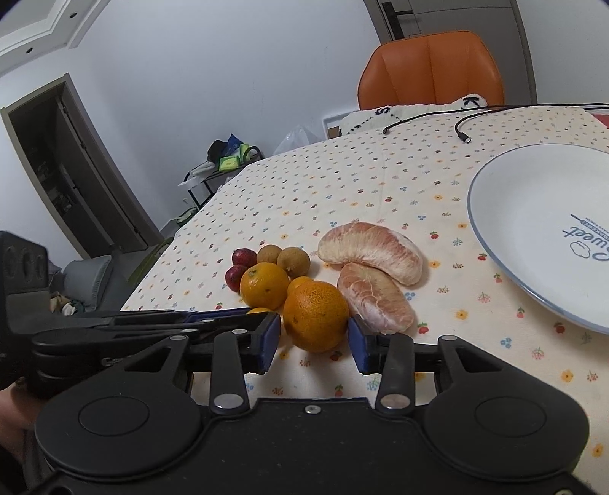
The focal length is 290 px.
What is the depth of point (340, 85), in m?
1.445
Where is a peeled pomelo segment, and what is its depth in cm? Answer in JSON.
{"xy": [373, 296], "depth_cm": 16.8}
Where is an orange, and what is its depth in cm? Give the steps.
Location: (316, 312)
Edge pixels: (316, 281), (316, 352)
Apparent size = 352 - 281 = 71 px
Physical size ≈ 3.6 cm
Depth = focal length · physical size / apparent size = 290 · 3.6 / 71 = 14.7 cm
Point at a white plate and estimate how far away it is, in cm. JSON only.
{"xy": [538, 203], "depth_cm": 17.7}
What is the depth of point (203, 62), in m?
1.489
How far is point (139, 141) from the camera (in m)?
2.039
